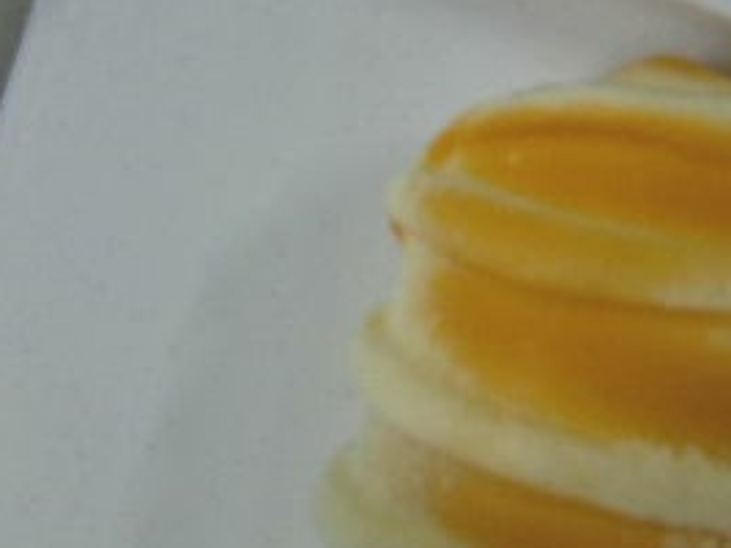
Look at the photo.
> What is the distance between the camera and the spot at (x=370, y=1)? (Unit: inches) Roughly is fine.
7
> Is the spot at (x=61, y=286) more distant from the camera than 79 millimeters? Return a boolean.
True
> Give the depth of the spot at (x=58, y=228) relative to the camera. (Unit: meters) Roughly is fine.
0.18
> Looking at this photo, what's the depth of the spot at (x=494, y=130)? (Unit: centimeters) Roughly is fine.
14
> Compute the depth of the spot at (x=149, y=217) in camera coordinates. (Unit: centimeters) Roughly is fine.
18
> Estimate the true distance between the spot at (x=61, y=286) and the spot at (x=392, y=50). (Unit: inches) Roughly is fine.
2
